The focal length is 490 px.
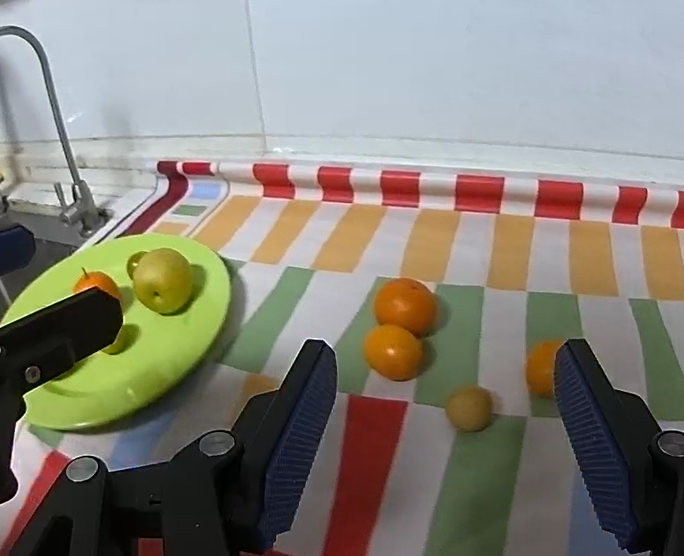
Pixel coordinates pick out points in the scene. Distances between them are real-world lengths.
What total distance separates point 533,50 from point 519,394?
280 millimetres

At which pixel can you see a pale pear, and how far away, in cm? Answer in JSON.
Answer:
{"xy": [164, 279], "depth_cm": 34.5}

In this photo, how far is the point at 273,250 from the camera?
1.410ft

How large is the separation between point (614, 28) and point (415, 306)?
0.281 meters

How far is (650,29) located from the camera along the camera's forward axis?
30.3cm

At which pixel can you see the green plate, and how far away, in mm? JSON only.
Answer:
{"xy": [202, 307], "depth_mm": 356}

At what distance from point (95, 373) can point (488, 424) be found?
0.885 ft

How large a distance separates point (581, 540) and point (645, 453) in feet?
0.550

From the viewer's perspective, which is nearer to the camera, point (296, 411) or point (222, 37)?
point (296, 411)

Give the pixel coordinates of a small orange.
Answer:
(543, 368)

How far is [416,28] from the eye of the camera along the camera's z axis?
1.239 feet

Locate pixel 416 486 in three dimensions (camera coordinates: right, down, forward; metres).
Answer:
(0.035, 0.110, 0.238)

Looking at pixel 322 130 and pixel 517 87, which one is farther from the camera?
pixel 322 130

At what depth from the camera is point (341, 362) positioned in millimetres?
317

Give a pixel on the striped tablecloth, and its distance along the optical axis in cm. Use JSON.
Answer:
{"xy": [675, 307], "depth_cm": 30.0}

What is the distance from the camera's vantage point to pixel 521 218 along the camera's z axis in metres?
0.424

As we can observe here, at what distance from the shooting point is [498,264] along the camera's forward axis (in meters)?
0.375

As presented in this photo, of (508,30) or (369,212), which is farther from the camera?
(369,212)

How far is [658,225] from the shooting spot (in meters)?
0.381

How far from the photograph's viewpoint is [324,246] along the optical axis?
1.401 ft

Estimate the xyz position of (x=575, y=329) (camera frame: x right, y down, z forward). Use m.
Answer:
(0.158, 0.039, 0.307)

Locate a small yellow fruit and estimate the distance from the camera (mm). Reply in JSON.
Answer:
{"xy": [468, 407], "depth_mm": 251}
